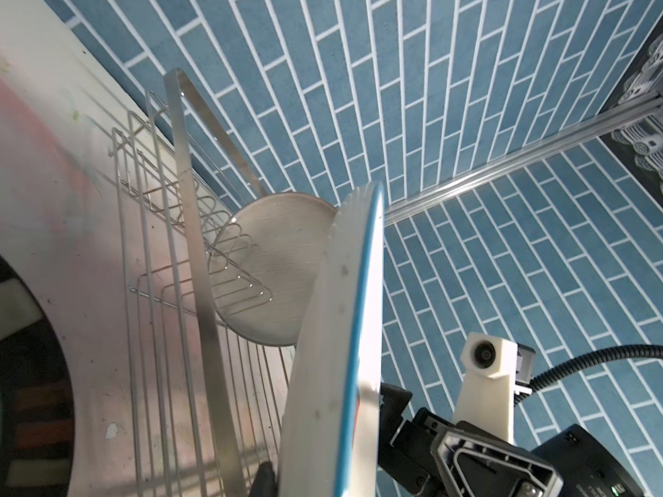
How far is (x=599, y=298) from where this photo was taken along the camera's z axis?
0.738 m

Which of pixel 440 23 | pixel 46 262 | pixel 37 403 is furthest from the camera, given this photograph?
pixel 440 23

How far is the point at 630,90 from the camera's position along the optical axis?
833mm

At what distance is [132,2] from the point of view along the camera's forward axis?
0.383 metres

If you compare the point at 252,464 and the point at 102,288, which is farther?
the point at 252,464

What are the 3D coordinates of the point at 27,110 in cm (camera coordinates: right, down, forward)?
(-25.4, -10.8, 25.5)

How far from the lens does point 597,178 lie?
0.842 meters

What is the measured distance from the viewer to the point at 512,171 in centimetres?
89.5

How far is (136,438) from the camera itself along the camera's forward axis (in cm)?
22.9

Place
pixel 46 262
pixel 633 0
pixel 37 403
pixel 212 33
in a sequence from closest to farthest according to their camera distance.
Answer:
pixel 37 403
pixel 46 262
pixel 212 33
pixel 633 0

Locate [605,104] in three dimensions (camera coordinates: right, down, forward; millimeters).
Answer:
(601, -290, 849)

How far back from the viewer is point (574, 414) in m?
0.663

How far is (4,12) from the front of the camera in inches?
10.78

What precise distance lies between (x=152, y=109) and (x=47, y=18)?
0.148m

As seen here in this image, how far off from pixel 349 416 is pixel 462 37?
0.645 metres

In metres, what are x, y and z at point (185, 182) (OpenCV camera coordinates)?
(-0.114, -0.047, 0.246)

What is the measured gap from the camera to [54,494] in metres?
0.143

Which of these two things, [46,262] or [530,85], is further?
[530,85]

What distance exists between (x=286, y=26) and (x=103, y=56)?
239 mm

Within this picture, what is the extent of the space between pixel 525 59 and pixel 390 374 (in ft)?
2.050

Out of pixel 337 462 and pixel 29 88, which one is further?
pixel 29 88

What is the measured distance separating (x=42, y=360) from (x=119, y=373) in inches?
3.22

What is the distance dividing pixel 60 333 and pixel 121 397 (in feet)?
0.219
